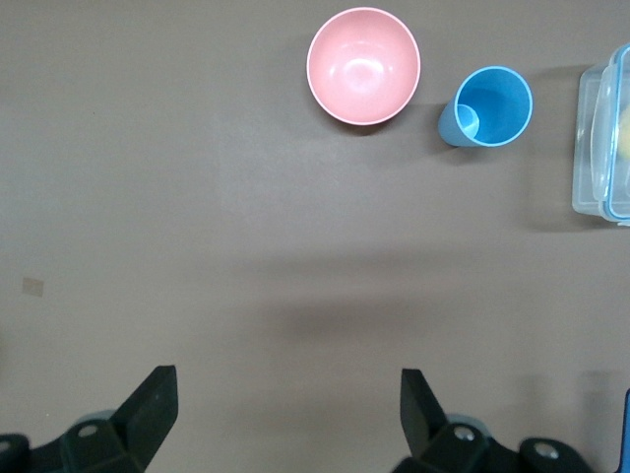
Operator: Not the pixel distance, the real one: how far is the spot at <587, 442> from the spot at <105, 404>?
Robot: about 71.2cm
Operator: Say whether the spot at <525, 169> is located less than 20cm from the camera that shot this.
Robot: no
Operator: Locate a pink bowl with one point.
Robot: <364, 66>
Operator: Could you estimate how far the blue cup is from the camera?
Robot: about 47.2cm
